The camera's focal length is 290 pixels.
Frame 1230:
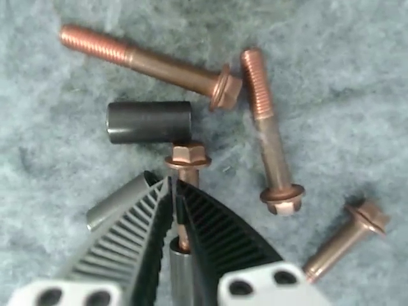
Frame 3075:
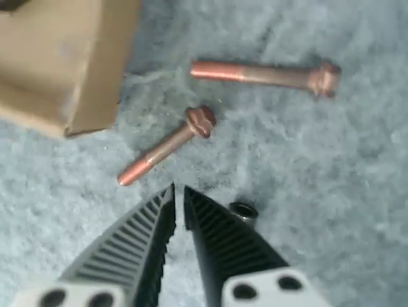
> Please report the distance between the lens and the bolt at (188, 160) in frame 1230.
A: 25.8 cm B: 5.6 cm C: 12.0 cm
C: 12.0 cm
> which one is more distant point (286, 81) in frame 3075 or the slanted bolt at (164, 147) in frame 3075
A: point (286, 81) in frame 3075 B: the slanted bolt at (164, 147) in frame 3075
B: the slanted bolt at (164, 147) in frame 3075
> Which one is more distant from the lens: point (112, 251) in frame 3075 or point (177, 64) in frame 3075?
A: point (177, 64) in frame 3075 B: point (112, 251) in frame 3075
A: point (177, 64) in frame 3075
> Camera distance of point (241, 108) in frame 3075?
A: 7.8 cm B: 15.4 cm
B: 15.4 cm
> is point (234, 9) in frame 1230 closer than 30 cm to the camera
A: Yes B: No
A: Yes
